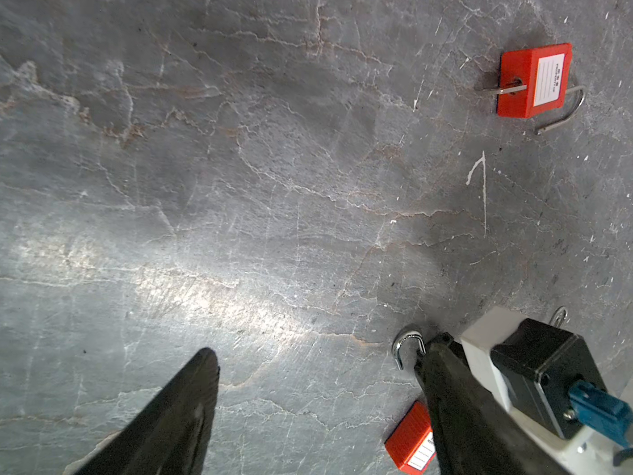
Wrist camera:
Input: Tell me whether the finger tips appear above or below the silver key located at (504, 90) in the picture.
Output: Below
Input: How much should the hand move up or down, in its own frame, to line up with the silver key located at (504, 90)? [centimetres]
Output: Up: 6.0 cm
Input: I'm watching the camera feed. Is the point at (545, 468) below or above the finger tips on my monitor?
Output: Below
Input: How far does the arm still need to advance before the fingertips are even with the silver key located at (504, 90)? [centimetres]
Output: 12.5 cm
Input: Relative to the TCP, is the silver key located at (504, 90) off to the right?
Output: Yes
